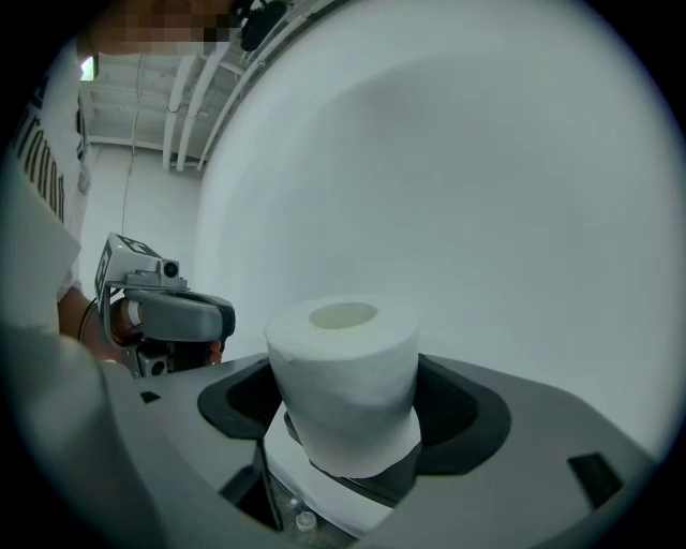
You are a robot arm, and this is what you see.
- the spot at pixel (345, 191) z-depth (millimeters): 205
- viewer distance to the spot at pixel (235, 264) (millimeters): 455
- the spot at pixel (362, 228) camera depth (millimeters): 192
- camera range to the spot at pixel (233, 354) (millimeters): 515
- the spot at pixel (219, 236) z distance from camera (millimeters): 593
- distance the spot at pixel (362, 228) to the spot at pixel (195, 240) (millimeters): 1603
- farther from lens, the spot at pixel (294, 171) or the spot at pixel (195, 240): spot at pixel (195, 240)
